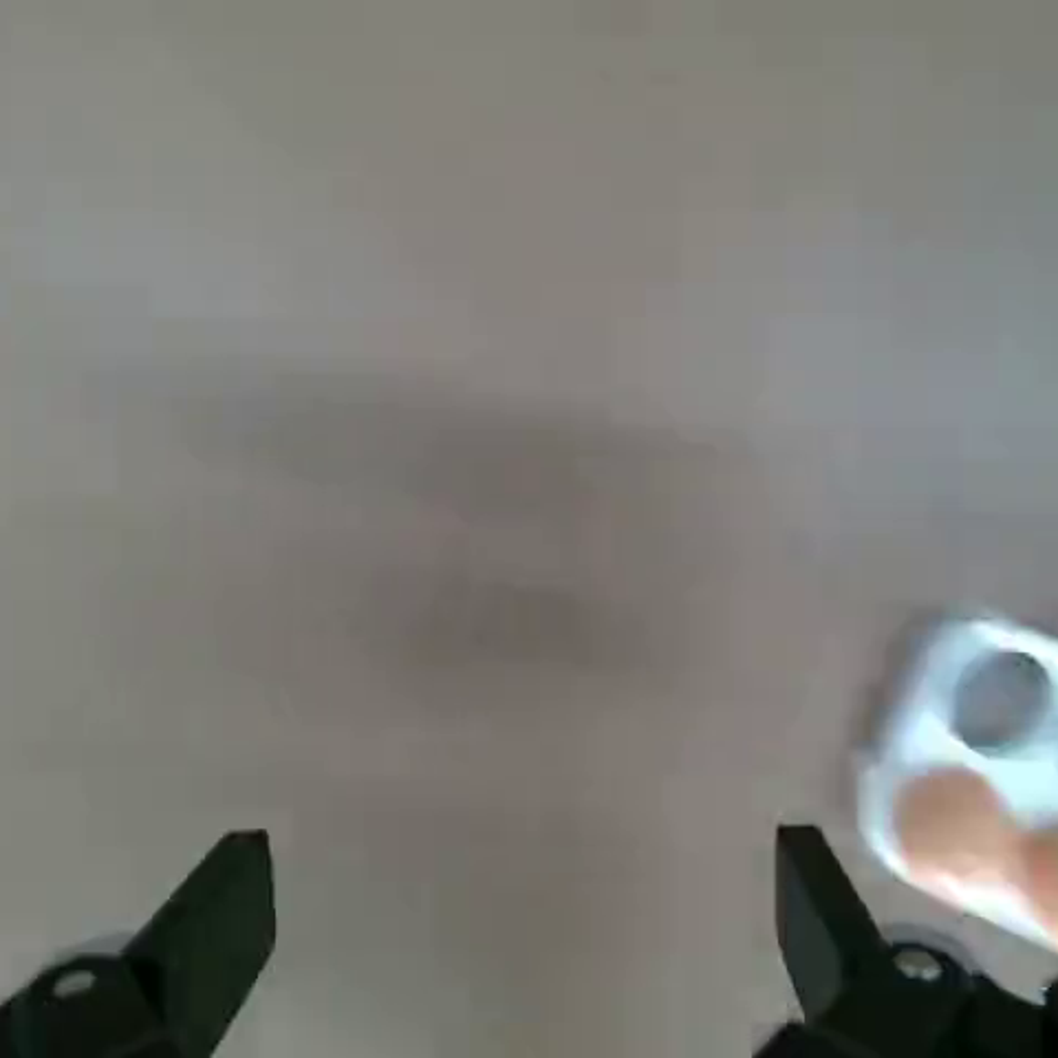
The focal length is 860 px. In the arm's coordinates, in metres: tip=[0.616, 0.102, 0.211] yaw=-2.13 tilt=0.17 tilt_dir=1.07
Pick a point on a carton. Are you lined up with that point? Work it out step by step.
Carton: pixel (1050, 792)
Going straight down, the gripper lands at: (642, 600)
Error right in the image ≈ 0.153 m
Error up in the image ≈ -0.061 m
Image right, in the arm's axes = (cos(yaw), sin(yaw)) = (cos(-2.13), sin(-2.13)) = (-0.531, -0.848)
Image up, in the arm's axes = (-sin(yaw), cos(yaw)) = (0.848, -0.531)
Move = error right * image right + error up * image up = 0.153 * (-0.531, -0.848) + (-0.061) * (0.848, -0.531) = (-0.133, -0.097) m
Goal = tip + move = (0.616, 0.102) + (-0.133, -0.097) = (0.483, 0.005) m
Length of the move = sqrt((-0.133)^2 + (-0.097)^2) = 0.165 m
Lined up (within 0.02 m)? 0.165 >= 0.02, so no
